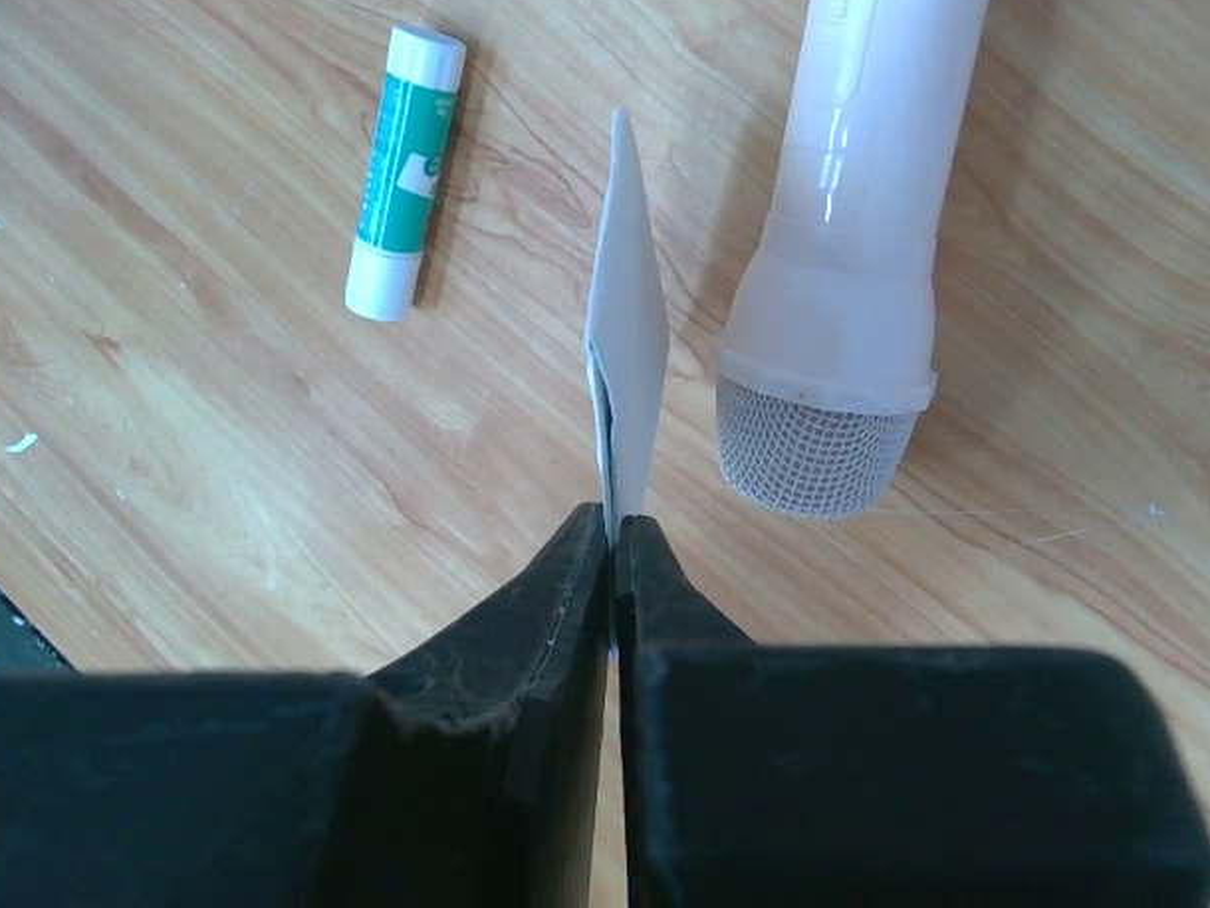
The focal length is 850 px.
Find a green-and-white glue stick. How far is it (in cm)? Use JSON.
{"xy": [425, 54], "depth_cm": 22.1}
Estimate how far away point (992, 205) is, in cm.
18.8
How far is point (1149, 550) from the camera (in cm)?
19.6
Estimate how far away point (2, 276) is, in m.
0.366
